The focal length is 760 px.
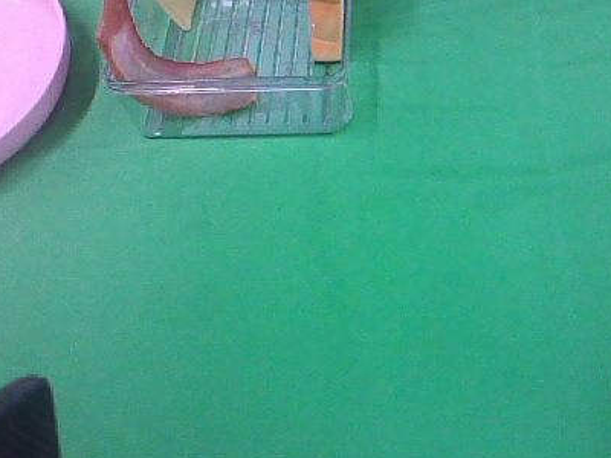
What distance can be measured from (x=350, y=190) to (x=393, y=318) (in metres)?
0.081

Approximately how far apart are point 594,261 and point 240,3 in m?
0.283

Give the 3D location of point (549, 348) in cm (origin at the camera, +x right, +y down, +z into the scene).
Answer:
(11.2, 5.5, 34.7)

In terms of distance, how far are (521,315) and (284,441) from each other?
0.409 ft

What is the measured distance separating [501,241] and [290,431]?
0.140 metres

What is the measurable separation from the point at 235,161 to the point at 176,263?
0.233ft

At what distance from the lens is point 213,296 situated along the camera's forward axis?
0.384 metres

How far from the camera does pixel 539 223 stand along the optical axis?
1.262ft

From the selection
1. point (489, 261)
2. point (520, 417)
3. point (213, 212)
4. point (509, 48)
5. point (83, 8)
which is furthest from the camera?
point (83, 8)

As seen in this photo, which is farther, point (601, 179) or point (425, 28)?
point (425, 28)

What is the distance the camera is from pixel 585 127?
0.416m

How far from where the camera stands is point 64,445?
351 mm

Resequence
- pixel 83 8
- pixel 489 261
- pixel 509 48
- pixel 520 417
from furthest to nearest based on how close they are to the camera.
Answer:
pixel 83 8 > pixel 509 48 > pixel 489 261 > pixel 520 417

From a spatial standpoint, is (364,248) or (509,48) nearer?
(364,248)

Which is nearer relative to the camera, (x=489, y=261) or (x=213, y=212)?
(x=489, y=261)

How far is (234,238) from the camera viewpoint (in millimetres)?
401

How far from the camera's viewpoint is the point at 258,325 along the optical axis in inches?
14.62

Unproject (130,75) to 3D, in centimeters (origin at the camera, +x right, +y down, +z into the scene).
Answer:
(-9.4, -8.3, 41.8)

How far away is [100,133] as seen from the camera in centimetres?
45.5

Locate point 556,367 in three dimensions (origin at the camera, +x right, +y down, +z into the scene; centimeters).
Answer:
(11.3, 6.2, 34.2)

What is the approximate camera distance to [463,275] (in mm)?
373

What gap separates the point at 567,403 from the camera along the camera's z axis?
0.332 metres

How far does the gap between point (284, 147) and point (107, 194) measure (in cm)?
10.1
